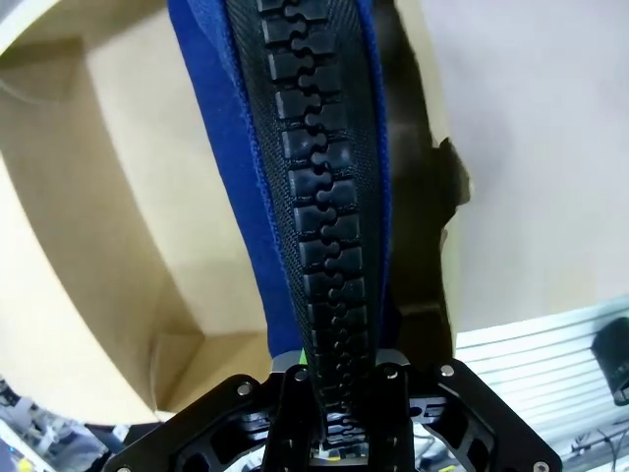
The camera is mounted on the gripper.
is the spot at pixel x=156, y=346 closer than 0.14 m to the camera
no
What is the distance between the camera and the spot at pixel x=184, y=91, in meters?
The spot at pixel x=184, y=91 has a depth from the camera of 0.175 m.
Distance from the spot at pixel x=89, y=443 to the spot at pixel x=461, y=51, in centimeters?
The direct distance between the spot at pixel x=461, y=51 and the spot at pixel x=89, y=443 works out to 264.4 cm.
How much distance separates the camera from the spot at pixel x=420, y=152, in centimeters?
The camera sees the spot at pixel x=420, y=152 at a depth of 16.7 cm.
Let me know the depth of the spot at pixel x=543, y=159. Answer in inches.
Measured from the camera, the spot at pixel x=543, y=159 is 6.6 in away.
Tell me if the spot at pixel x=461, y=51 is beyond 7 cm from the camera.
yes
